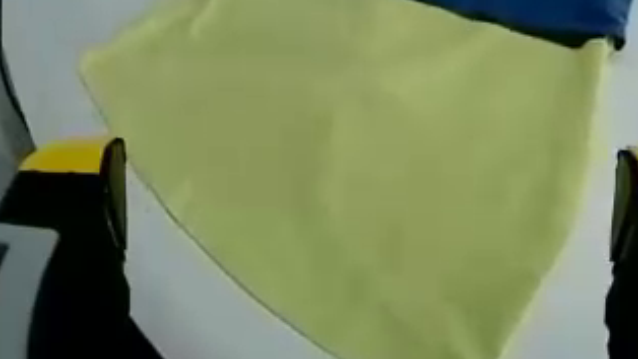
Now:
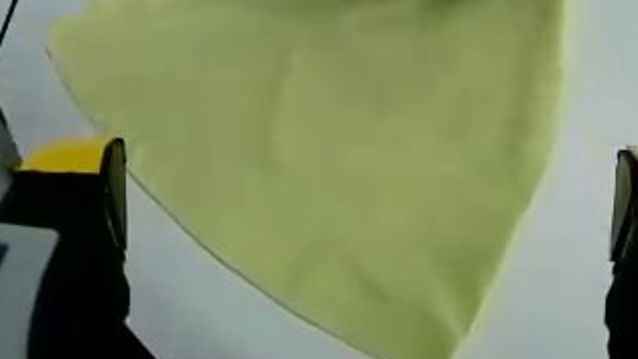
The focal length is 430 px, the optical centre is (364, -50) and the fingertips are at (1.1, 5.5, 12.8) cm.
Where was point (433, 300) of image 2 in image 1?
[458, 343]
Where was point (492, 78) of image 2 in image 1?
[524, 147]
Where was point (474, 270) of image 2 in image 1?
[498, 320]
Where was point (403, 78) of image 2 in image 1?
[439, 139]
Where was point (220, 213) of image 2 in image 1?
[255, 254]
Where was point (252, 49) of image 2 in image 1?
[293, 99]
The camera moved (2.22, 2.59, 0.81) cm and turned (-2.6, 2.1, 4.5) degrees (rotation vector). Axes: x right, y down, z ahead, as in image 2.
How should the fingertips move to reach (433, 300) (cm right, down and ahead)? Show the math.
Same point in image 1: (458, 343)
Lens distortion: too large to triangulate
Depth ≈ 13.2 cm
Right of the camera ≈ 2.8 cm
Down from the camera ≈ 14.5 cm
Offset = (right, down, depth) - fingertips = (2.8, 14.5, 13.2) - (1.1, 5.5, 12.8) = (1.7, 9.0, 0.4) cm
Between the fingers? no
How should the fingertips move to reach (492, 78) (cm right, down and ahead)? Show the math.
Same point in image 1: (524, 147)
Lens distortion: too large to triangulate
Depth ≈ 20.9 cm
Right of the camera ≈ 6.6 cm
Down from the camera ≈ 6.6 cm
Offset = (right, down, depth) - fingertips = (6.6, 6.6, 20.9) - (1.1, 5.5, 12.8) = (5.5, 1.1, 8.1) cm
Between the fingers? no
